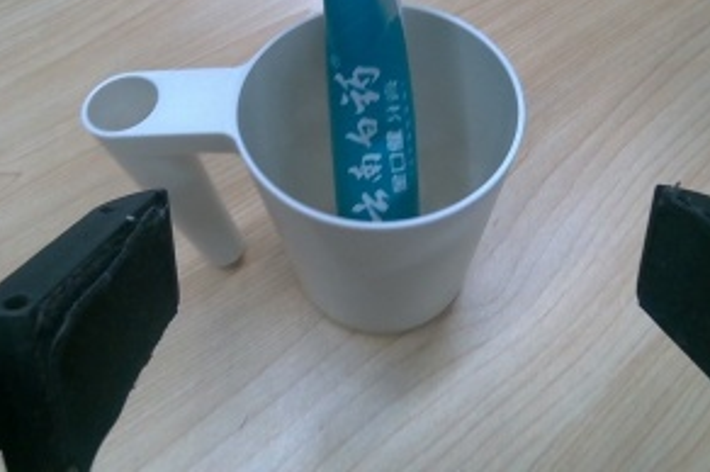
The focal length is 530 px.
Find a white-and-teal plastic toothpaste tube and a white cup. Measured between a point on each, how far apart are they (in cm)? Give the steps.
White-and-teal plastic toothpaste tube: at (382, 125), depth ≈ 14.1 cm
White cup: at (382, 271), depth ≈ 14.5 cm
Gap across the image ≈ 4.0 cm
Depth gap = 14.5 - 14.1 = 0.4 cm
Distance = √(gap across the image² + depth gap²) = √(4.0² + 0.4²) = 4.0 cm
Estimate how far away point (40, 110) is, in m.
0.273
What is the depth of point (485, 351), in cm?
19.6
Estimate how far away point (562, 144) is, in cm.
24.1
